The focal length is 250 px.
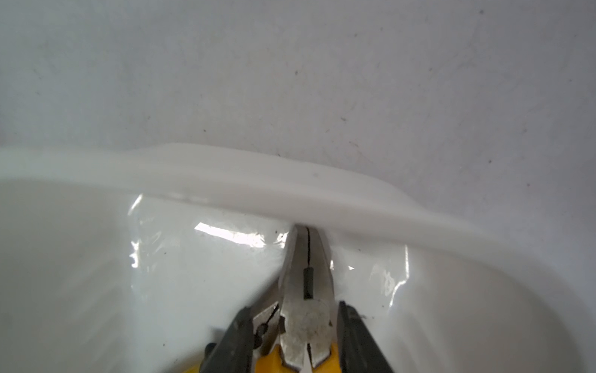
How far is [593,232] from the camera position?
0.112 m

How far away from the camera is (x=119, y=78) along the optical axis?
96mm

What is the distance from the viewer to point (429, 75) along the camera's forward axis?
94 mm

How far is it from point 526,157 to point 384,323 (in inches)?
3.73

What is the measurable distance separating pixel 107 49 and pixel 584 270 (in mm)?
223

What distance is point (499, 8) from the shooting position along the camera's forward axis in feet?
0.286

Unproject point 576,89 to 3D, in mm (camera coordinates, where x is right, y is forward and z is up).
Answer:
(105, 94, 34)

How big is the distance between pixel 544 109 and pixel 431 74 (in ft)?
0.153

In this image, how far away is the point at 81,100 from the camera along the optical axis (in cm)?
9.9

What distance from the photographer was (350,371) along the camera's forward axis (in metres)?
0.077

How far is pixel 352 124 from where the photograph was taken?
100 millimetres

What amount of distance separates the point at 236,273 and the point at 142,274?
4.5 centimetres

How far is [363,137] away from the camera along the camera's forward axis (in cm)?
10.2

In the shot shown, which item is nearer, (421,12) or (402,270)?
(421,12)

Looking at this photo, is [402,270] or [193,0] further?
[402,270]

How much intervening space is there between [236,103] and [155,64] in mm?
33

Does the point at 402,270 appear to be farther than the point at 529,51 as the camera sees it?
Yes

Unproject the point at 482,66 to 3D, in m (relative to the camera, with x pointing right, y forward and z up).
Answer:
(0.069, 0.093, 0.042)

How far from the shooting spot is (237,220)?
0.114m

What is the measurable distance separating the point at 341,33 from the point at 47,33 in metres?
0.110

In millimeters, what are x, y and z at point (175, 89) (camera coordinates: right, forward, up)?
(-48, 97, 36)
